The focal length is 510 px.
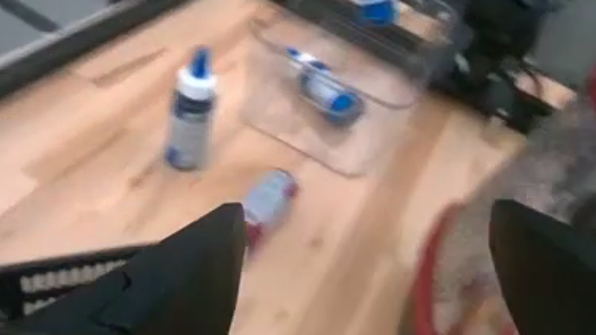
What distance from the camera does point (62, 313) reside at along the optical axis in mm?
63

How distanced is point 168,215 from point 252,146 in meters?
0.118

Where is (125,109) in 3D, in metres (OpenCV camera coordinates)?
(-0.164, -0.056, 0.496)

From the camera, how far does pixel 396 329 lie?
0.414m

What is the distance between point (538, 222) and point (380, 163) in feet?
1.495

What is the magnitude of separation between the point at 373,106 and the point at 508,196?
176 millimetres

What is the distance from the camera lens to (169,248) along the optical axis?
0.082 m

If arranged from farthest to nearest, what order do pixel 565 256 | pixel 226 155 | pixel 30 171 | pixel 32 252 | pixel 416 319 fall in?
pixel 226 155
pixel 30 171
pixel 32 252
pixel 416 319
pixel 565 256

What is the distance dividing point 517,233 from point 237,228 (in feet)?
0.171

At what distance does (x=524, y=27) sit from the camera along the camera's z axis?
56.6 cm

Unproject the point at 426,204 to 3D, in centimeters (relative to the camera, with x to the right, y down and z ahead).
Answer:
(13.2, 3.8, 52.2)

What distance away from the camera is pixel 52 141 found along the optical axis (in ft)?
1.470

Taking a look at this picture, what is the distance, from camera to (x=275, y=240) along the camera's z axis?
442 millimetres

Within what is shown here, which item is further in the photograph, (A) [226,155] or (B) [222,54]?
(B) [222,54]

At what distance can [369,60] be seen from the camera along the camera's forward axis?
0.676m

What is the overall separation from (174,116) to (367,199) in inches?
7.87

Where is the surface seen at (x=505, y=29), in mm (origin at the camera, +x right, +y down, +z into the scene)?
(245, -163, 580)

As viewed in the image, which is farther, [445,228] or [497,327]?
[445,228]

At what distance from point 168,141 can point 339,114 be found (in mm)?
153

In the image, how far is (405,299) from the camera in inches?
17.19

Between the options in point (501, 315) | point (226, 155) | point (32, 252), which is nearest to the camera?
point (501, 315)

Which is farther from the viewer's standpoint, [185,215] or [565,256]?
[185,215]

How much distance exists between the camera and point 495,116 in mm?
654
